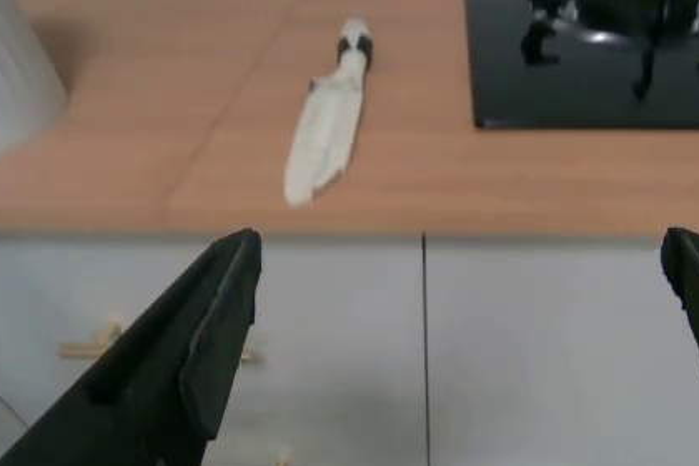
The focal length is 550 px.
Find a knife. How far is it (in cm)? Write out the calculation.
Location: (325, 130)
Edges: (306, 106), (359, 121)
Size in the image = √((359 - 306)² + (121 - 106)²) = 55 px
Actual size ≈ 3.7 cm
Depth = focal length × actual size / size in the image = 550 × 3.7 / 55 = 37.0 cm
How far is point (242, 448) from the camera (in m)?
0.568
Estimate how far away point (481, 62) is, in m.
0.425
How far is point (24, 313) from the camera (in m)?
0.395
